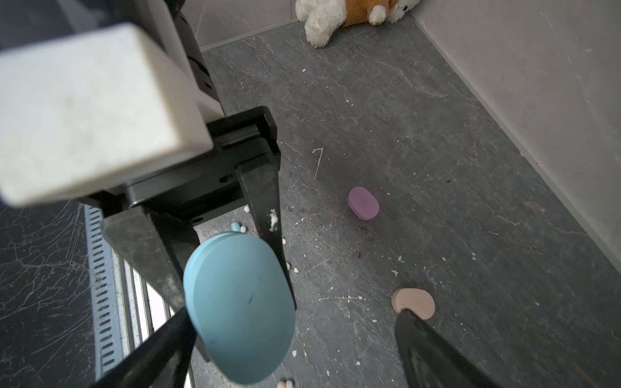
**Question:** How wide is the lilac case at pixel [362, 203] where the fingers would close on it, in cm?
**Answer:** My estimate is 6.0 centimetres.

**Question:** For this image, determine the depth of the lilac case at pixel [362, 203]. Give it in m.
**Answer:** I'd estimate 0.382 metres.

